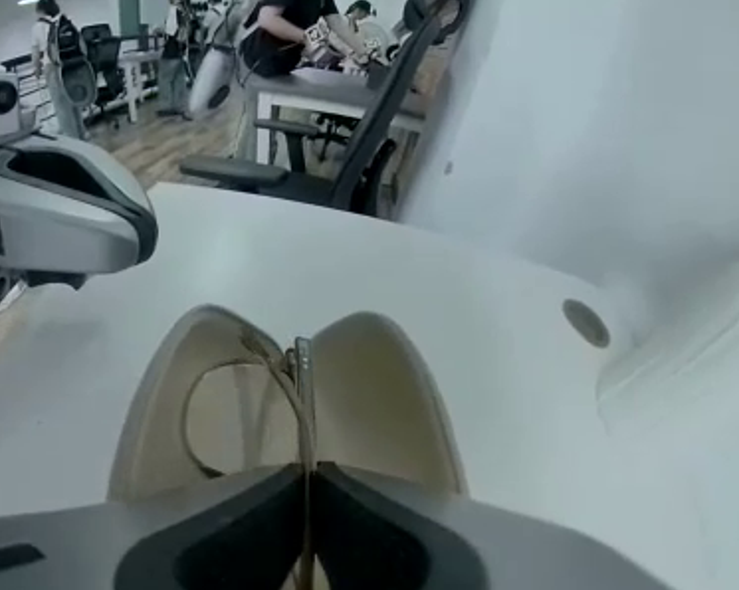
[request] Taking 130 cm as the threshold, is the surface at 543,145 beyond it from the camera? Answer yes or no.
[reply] no
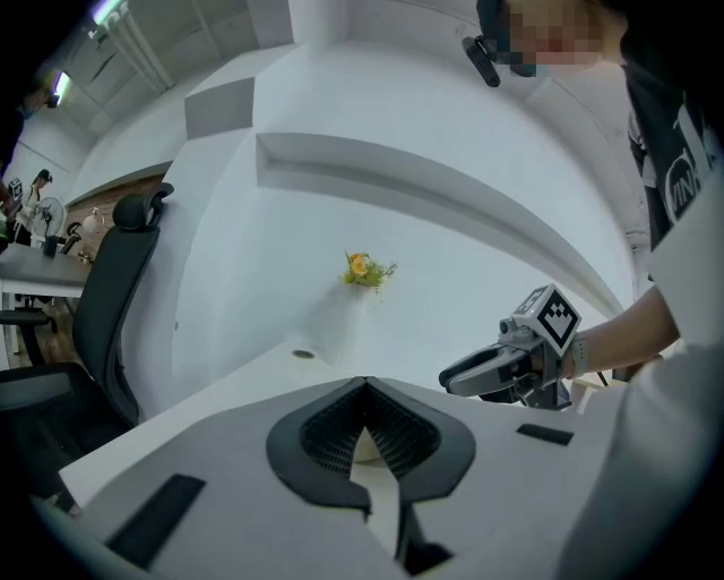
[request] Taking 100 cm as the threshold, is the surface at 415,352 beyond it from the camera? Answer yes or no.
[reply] no
